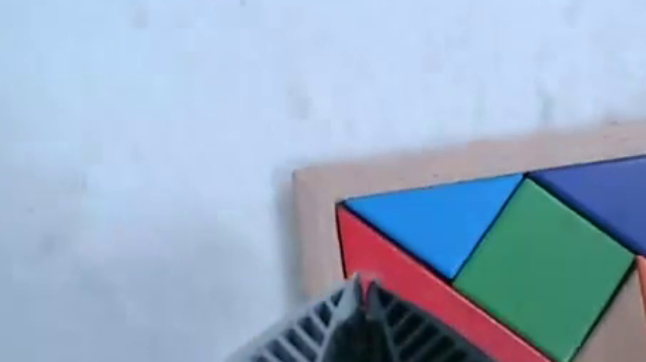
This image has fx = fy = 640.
To approach the green square from the side facing the light blue triangle at pixel <438, 222>, do I come in from the right or left, in the camera view?
Answer:
Left.
To get the green square out of the picture by the shortest sideways route, do I slide it right or left?
Answer:
Right.
If the image is split into two equal columns numbered 0 and 1 from the left, which holds the light blue triangle at pixel <438, 222>, column 1 or column 0?
Answer:
Column 1.
